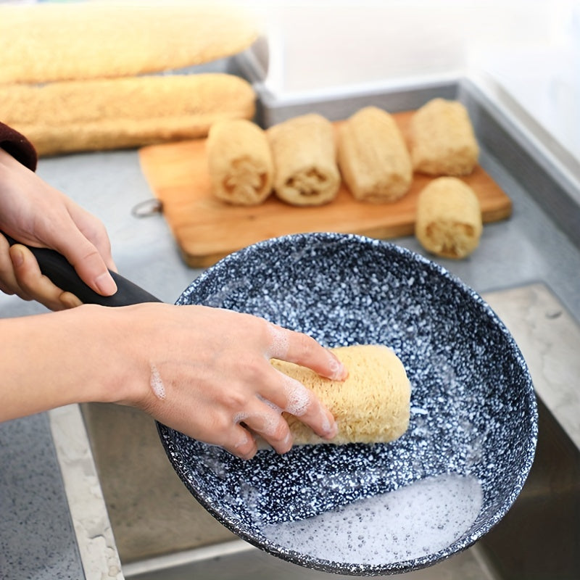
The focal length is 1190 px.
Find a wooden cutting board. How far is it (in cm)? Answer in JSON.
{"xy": [275, 216], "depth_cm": 107.1}
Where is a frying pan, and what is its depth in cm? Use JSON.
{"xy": [365, 479], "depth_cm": 81.0}
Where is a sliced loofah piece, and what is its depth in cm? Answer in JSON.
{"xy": [359, 396], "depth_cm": 80.2}
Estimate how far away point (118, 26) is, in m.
1.111
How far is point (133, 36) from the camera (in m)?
1.112
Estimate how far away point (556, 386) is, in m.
0.916
